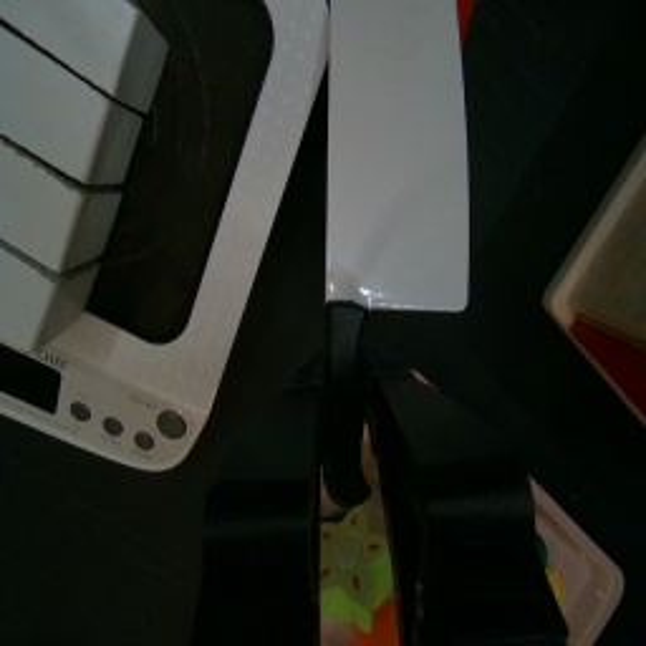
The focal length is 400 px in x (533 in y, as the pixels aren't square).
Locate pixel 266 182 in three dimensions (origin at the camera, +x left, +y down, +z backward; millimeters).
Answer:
(22, -41, -152)

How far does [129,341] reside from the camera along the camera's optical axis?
6.26 inches

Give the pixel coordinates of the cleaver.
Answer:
(397, 157)

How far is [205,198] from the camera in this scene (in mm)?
152

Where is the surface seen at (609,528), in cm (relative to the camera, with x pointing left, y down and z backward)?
(-18.2, 9.8, -24.9)

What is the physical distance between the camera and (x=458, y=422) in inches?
3.52

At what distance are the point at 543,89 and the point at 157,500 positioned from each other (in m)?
0.24

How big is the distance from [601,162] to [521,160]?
0.04 m

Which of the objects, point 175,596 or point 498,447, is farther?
point 175,596

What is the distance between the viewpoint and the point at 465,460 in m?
0.08

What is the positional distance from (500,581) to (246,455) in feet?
0.17

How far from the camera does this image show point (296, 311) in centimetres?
19.3

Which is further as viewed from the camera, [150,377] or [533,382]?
[533,382]

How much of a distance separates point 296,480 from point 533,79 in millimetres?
190

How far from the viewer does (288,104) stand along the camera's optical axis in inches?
5.81

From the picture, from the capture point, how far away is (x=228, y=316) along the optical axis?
0.16 m

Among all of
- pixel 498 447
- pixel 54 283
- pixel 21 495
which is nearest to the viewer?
pixel 498 447

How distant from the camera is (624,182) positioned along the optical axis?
203 millimetres
